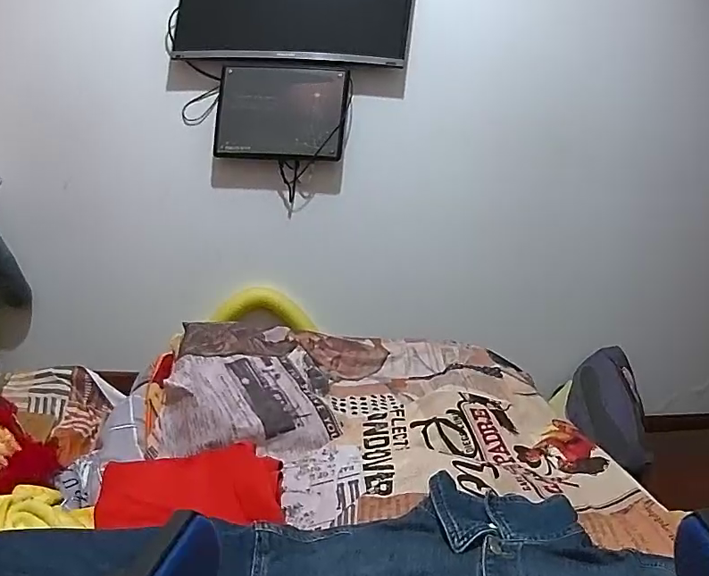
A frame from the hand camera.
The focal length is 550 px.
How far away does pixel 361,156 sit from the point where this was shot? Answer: Roughly 1.73 meters
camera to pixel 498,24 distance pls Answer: Roughly 1.67 meters
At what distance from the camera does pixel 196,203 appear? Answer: Roughly 1.72 meters
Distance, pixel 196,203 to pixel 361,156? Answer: Roughly 0.55 meters
